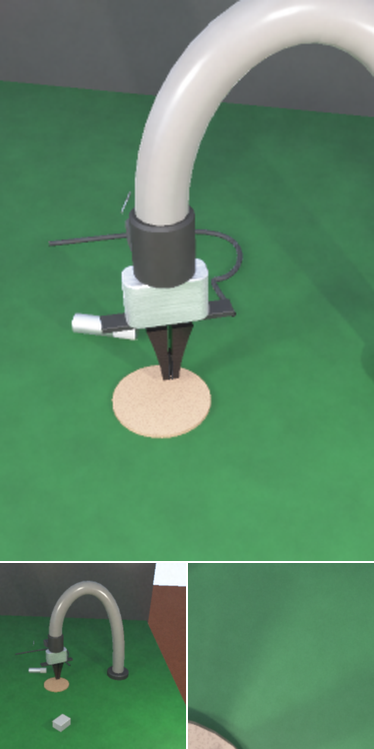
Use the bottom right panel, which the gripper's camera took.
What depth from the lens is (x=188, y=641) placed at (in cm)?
12.2

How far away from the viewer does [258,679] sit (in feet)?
0.433

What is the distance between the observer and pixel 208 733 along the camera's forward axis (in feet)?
0.408

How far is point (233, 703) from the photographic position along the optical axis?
0.427ft

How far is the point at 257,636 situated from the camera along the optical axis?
0.130m

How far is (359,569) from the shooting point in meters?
0.139
